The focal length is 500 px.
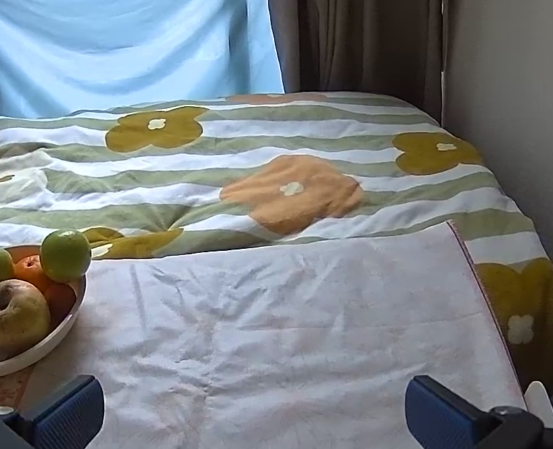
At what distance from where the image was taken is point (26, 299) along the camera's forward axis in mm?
419

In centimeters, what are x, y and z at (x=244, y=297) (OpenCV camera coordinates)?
(-3.3, 7.5, 51.3)

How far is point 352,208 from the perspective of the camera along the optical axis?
1001 mm

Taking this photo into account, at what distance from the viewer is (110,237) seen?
3.064 feet

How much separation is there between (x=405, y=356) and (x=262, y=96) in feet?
3.90

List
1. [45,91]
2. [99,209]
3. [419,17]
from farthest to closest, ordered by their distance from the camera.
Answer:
1. [45,91]
2. [419,17]
3. [99,209]

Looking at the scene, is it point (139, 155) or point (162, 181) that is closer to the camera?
point (162, 181)

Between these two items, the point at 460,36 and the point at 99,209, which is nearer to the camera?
the point at 99,209

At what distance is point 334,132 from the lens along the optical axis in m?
1.28

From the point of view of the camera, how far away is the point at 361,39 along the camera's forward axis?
5.125 feet

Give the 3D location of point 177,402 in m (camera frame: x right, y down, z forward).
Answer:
(-0.083, 0.150, 0.403)

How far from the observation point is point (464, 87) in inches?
56.18

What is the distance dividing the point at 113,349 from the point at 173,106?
106.8 centimetres

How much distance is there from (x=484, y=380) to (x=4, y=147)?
1.30 m

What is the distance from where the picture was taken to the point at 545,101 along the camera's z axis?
1030 millimetres

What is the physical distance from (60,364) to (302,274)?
269mm

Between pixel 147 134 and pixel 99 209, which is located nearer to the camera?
pixel 99 209

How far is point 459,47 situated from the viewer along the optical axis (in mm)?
1413

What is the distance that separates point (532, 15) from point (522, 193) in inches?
17.69

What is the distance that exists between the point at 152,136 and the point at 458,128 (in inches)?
36.33

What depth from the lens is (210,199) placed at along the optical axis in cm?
103.9

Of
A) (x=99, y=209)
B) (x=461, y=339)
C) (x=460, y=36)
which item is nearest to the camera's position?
(x=461, y=339)

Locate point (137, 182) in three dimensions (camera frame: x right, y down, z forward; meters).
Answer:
(-0.308, -0.096, 1.095)
